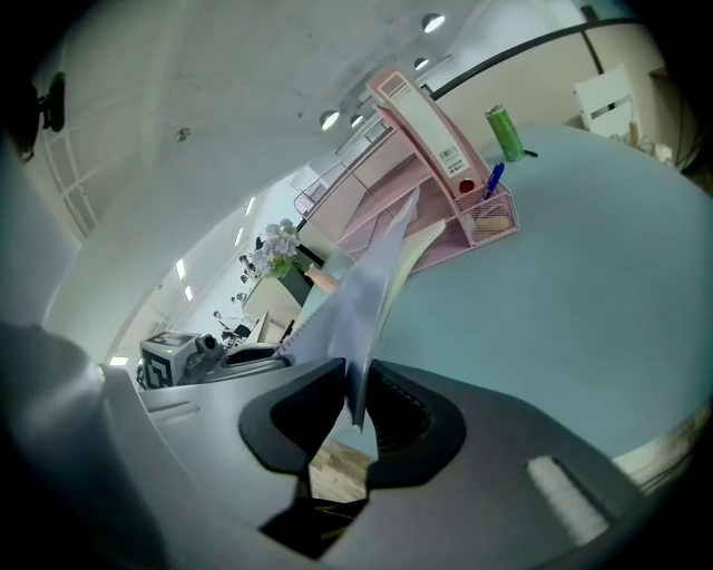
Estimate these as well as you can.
Input: Please determine whether the surface at (280,213) is closer to the camera than the surface at (270,330).
Output: No.
Input: How much farther into the scene does the surface at (243,160) lie than the surface at (466,342)?
Output: The surface at (243,160) is 7.4 ft farther back.
Input: Is the surface at (266,282) located more distant from the camera compared to the surface at (384,157)?
Output: Yes.
Input: Let me know the depth of the surface at (455,372).
Output: That's 0.6 ft.
